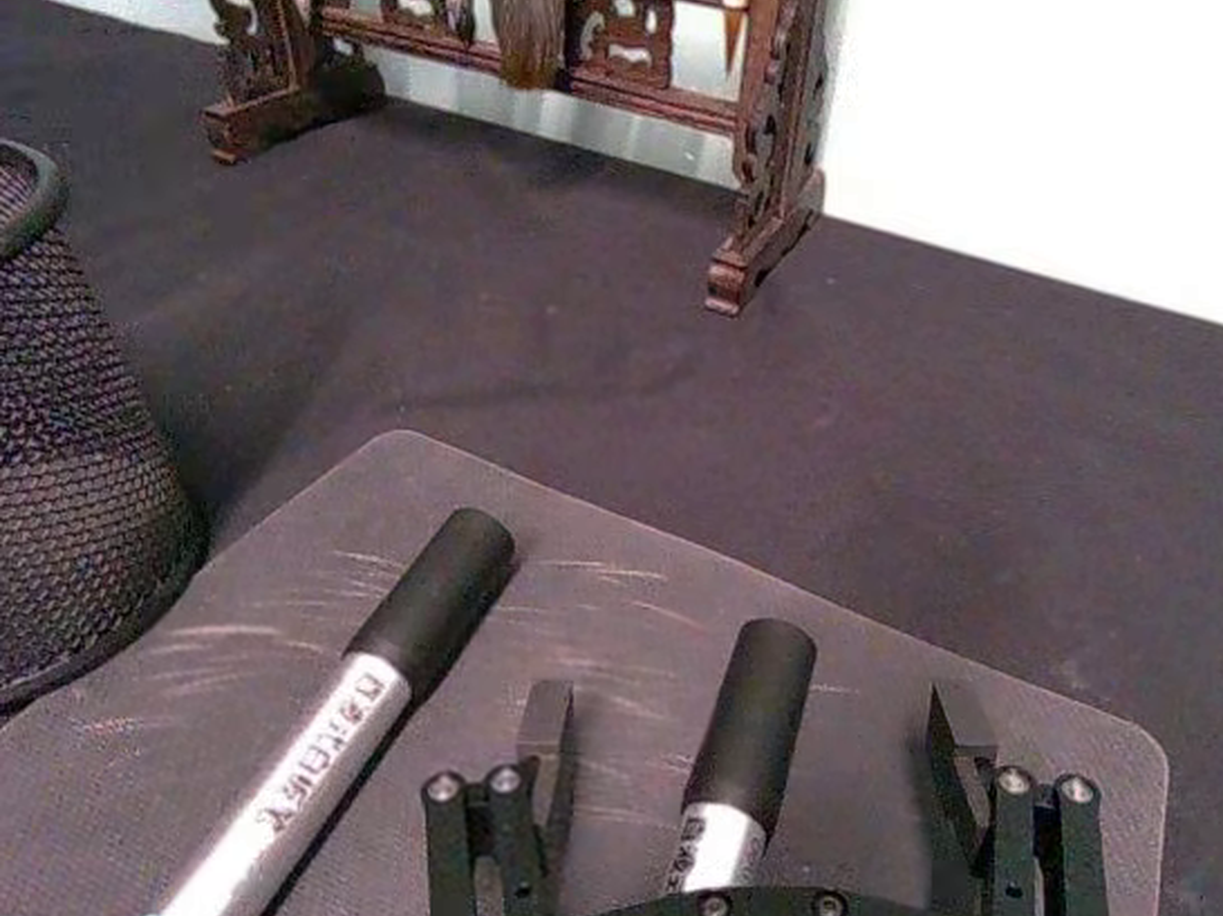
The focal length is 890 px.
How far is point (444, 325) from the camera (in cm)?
31.5
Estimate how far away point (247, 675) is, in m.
0.201
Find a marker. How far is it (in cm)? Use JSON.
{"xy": [419, 625], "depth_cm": 19.5}
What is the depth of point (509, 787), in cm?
13.7
